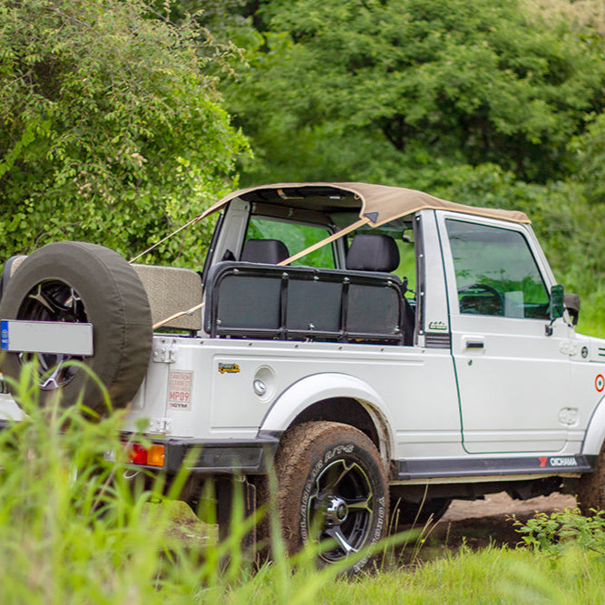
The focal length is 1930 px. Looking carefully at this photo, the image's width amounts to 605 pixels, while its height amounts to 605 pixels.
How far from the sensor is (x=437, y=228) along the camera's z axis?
36.7ft

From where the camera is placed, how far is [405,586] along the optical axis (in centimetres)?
839

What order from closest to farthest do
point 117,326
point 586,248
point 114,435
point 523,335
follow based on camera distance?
point 114,435
point 117,326
point 523,335
point 586,248

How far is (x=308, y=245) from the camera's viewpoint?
1330 centimetres

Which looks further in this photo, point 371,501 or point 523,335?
point 523,335

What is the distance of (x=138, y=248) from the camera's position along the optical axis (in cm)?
1772

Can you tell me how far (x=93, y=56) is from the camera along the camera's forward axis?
15.9 meters

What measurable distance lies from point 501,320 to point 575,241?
71.6ft

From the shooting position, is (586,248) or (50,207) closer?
(50,207)

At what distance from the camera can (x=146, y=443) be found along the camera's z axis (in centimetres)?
504

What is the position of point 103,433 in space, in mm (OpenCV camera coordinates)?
(-482, 317, 4676)

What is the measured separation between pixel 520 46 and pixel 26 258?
102ft

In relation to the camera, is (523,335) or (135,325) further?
(523,335)

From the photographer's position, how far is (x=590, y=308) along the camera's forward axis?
2994cm

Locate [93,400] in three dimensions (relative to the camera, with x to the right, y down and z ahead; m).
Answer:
(-0.89, 0.42, 8.17)

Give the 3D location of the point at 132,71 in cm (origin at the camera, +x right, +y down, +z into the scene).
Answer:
(-145, -197, 1642)

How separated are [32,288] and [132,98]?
23.6 ft

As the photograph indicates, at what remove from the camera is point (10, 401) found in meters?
9.86

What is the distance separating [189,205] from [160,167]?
779mm

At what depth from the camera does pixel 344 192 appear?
11.9m

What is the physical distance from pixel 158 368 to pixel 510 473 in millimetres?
3507

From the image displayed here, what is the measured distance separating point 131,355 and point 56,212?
344 inches

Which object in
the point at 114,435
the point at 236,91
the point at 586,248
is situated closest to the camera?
the point at 114,435
